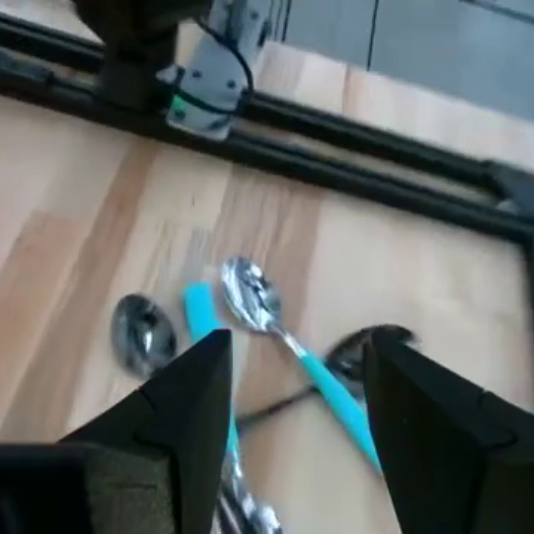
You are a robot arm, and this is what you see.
- Quick one: lateral offset from the jaws to the handle @ (196,309)? Reply in plain English.
- It's 4.9 cm left.
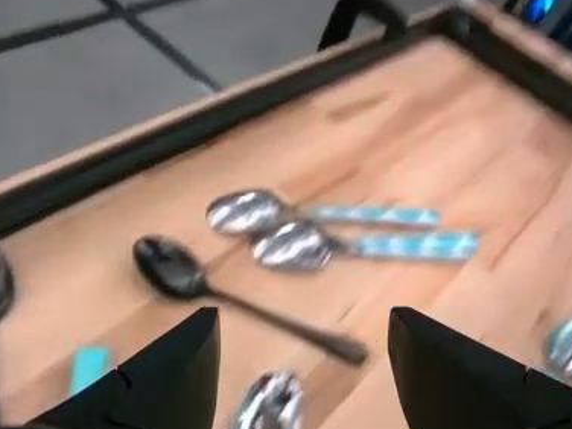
- Quick one: lateral offset from the jaws to the turquoise handle @ (434,247)? Reply in plain English.
- It's 13.4 cm right.
